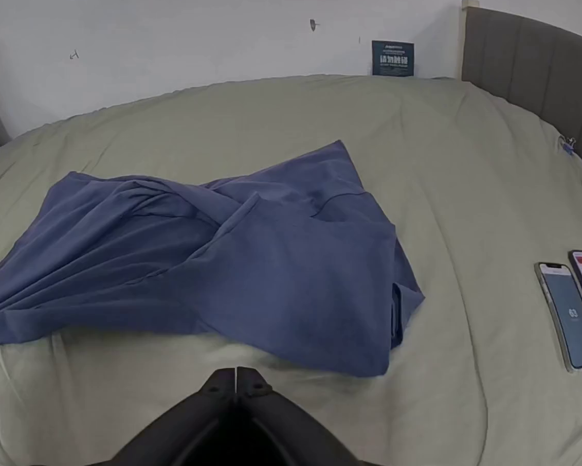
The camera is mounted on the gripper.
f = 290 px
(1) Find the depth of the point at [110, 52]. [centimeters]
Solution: 88.2
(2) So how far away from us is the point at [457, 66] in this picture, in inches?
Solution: 39.0
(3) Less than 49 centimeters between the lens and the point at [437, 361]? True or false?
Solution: true
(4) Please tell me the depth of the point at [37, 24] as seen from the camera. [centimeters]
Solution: 70.6
